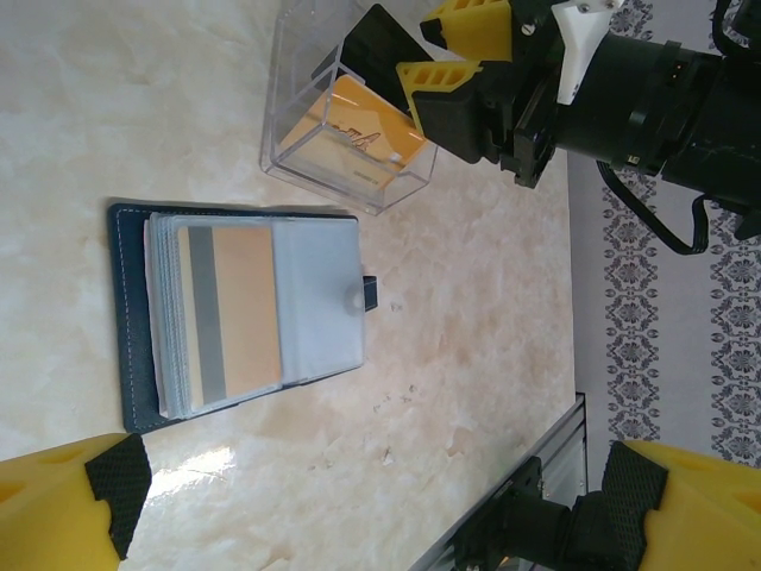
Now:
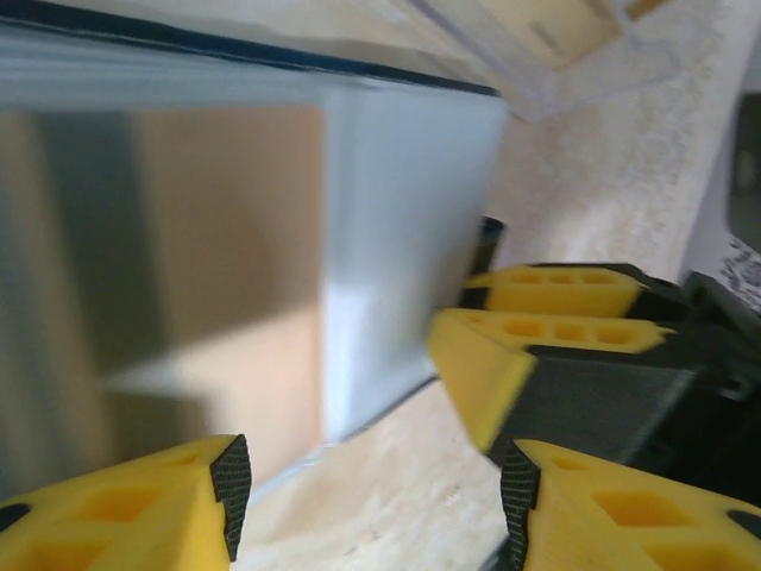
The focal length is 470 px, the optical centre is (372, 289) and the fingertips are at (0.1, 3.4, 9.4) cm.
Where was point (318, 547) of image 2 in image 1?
[288, 453]
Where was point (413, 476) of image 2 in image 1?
[348, 427]
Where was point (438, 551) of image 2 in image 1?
[384, 503]
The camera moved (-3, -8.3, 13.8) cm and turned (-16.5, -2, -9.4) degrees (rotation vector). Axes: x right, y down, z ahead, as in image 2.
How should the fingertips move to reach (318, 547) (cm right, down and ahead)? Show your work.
Match in image 1: (288, 453)
Lens distortion: small
Corrected for the turn = (288, 453) rotated by (16.5, 2, 9.4) degrees = (295, 298)
Disparity in y = 298 - 547 = -249 px
Pixels from centre = 298 - 289 = 9 px
Depth = (focal length · move down - pixels from centre · move ahead) / disparity = (470 · (-8.3) - 9 · 13.8) / (-249) = (-3901 - 124.2) / (-249) = -4025.2 / (-249) = 16.2 cm
Right of the camera = (x - centre x) · depth / focal length = (318 - 372) · 16.2 / 470 = -1.9 cm
Down from the camera = (y - centre y) · depth / focal length = (547 - 289) · 16.2 / 470 = 8.9 cm
Offset = (right, down, depth) - fingertips = (-1.9, 8.9, 16.2) - (0.1, 3.4, 9.4) = (-2.0, 5.5, 6.8) cm
Between the fingers? no
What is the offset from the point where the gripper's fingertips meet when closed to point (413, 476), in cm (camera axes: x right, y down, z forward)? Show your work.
Match in image 1: (348, 427)
Lens distortion: small
Corrected for the turn = (348, 427) rotated by (16.5, 2, 9.4) degrees = (355, 284)
Disparity in y = 284 - 476 = -192 px
Pixels from centre = 284 - 289 = -5 px
Depth = (focal length · move down - pixels from centre · move ahead) / disparity = (470 · (-8.3) - (-5) · 13.8) / (-192) = (-3901 - (-69)) / (-192) = -3832 / (-192) = 20.0 cm
Right of the camera = (x - centre x) · depth / focal length = (413 - 372) · 20.0 / 470 = 1.7 cm
Down from the camera = (y - centre y) · depth / focal length = (476 - 289) · 20.0 / 470 = 8.0 cm
Offset = (right, down, depth) - fingertips = (1.7, 8.0, 20.0) - (0.1, 3.4, 9.4) = (1.6, 4.6, 10.6) cm
Between the fingers? no
